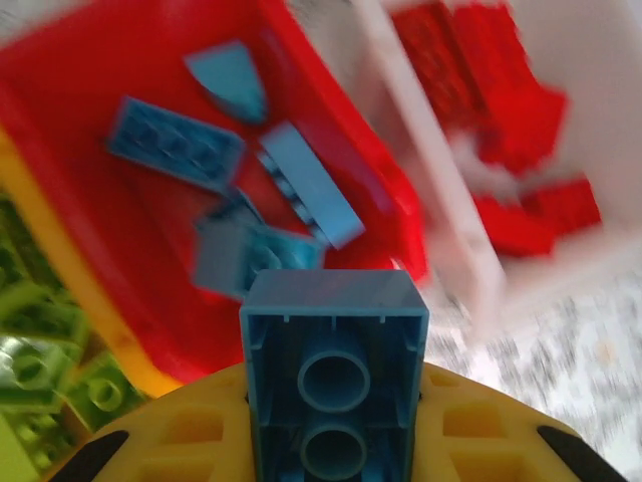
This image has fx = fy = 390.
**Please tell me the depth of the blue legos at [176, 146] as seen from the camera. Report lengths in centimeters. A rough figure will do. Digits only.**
20

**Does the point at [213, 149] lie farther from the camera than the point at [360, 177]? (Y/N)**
Y

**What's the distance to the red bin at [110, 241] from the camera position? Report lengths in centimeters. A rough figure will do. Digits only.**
15

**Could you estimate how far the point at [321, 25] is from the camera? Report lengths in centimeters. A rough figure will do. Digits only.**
24

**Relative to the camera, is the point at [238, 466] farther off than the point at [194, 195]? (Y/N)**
N

